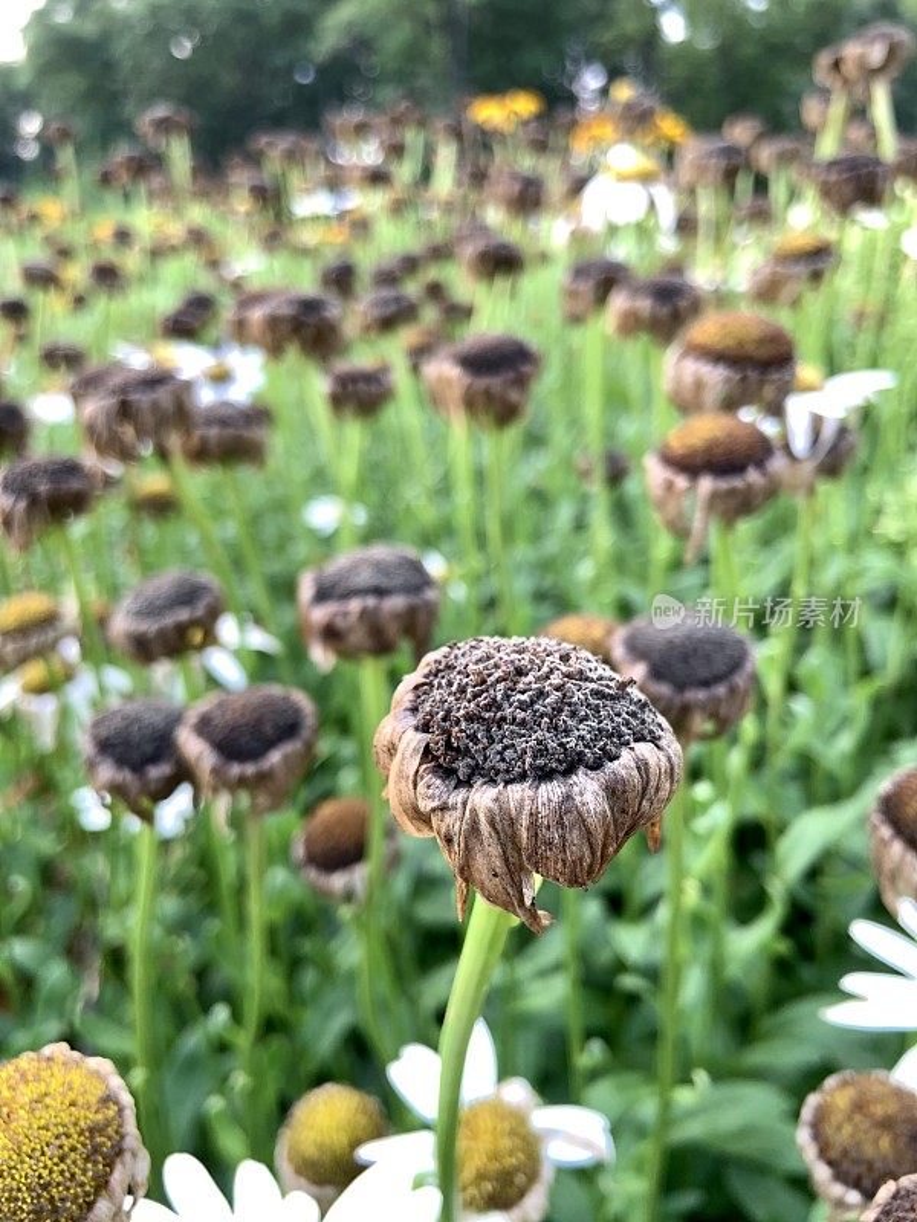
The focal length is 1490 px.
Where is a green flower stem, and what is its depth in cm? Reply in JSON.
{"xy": [376, 877], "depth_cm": 25.9}
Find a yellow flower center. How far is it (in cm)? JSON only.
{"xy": [495, 1155], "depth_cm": 20.6}
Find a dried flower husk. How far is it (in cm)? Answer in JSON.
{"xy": [528, 778], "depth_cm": 15.6}
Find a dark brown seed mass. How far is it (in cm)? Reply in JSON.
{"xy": [526, 711], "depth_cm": 16.0}
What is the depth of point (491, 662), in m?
0.17
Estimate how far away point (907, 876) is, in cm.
20.6
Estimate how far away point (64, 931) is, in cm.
33.4
